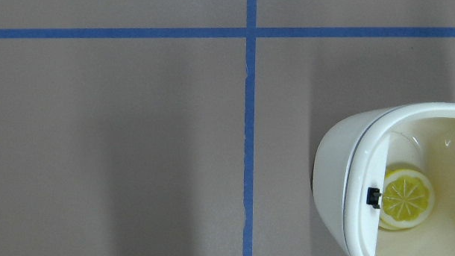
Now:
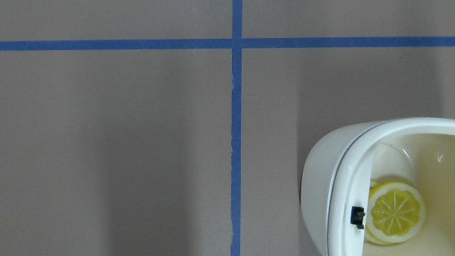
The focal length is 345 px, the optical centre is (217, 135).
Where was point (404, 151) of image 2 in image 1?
[414, 138]
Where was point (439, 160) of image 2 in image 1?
[447, 146]
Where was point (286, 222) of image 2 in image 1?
[297, 207]
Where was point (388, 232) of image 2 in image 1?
[398, 218]
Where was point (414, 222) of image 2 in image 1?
[423, 208]
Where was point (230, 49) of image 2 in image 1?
[244, 38]
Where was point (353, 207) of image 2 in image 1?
[370, 188]
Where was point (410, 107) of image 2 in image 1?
[420, 96]
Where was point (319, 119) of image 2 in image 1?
[331, 108]
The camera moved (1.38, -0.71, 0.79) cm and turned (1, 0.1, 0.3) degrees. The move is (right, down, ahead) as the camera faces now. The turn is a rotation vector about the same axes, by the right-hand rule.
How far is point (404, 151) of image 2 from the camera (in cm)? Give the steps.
Match in image 1: (414, 138)
Lens distortion: small
With the camera's turn undone = (414, 138) rotated by (-1, -0.1, -0.3) degrees = (413, 143)
Shift in x = 413 - 404 = 9 px, too small to triangulate
Estimated depth: about 33.9 cm
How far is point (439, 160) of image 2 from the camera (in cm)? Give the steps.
Match in image 1: (447, 146)
Lens distortion: small
With the camera's turn undone = (447, 146) rotated by (-1, -0.1, -0.3) degrees = (446, 151)
Shift in y = 151 - 160 = -9 px, too small to triangulate
Estimated depth: about 30.9 cm
